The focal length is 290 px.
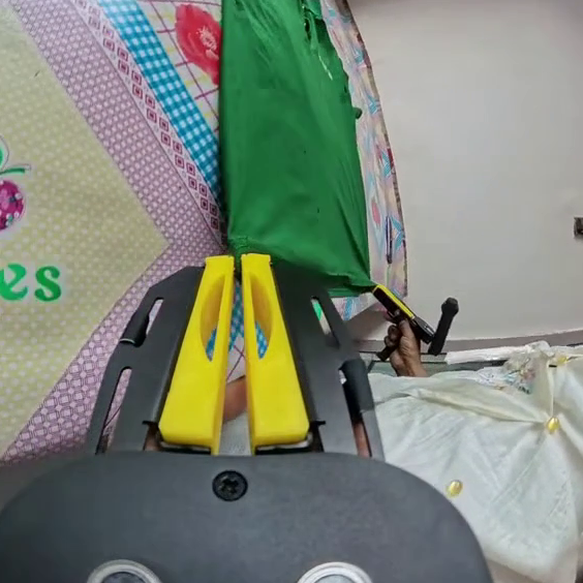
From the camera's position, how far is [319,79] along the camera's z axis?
1.735ft

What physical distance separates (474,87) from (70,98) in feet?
6.036

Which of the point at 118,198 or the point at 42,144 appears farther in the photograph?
the point at 118,198

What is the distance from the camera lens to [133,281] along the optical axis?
0.143 metres

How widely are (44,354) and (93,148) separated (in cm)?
10.5

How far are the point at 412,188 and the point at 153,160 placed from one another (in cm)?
155.5

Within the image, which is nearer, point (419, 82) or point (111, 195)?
point (111, 195)

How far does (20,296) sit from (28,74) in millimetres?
107

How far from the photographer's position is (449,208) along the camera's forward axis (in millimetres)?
1377

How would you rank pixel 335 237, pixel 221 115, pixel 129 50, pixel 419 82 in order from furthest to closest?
pixel 419 82, pixel 335 237, pixel 221 115, pixel 129 50

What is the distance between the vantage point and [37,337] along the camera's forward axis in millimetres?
95

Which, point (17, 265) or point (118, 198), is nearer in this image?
point (17, 265)

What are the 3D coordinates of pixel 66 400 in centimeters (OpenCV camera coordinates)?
(-10.2, 5.5, 10.5)

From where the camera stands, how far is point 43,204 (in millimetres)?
94

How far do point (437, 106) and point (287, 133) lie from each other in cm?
146.1

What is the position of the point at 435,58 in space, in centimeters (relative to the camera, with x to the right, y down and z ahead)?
(88.0, -125.0, 122.0)

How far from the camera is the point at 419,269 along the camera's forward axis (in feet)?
4.888

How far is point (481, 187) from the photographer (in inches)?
50.72

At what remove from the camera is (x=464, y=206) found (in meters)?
1.342

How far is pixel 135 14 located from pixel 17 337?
0.710 ft

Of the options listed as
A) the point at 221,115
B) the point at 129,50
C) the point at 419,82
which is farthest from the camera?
the point at 419,82

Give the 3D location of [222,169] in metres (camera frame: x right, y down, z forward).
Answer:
(-0.051, -0.095, 0.209)

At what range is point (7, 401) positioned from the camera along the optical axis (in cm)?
7.9
